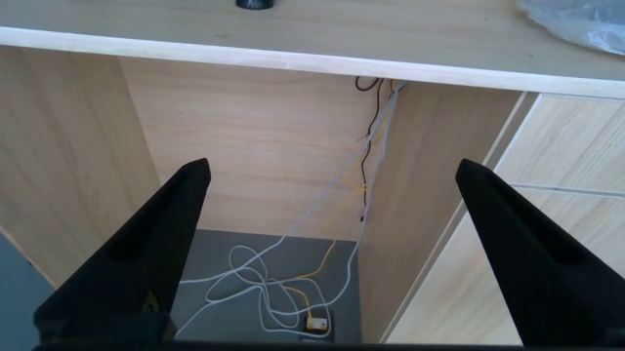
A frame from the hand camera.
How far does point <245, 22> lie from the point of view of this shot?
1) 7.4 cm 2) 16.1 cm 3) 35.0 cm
3)
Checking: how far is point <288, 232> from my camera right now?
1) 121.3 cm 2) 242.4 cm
1)
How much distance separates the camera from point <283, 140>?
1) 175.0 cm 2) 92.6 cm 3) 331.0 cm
2)
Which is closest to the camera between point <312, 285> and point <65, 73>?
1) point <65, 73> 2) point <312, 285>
1)
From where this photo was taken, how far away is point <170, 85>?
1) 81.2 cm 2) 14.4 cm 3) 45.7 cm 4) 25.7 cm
1)
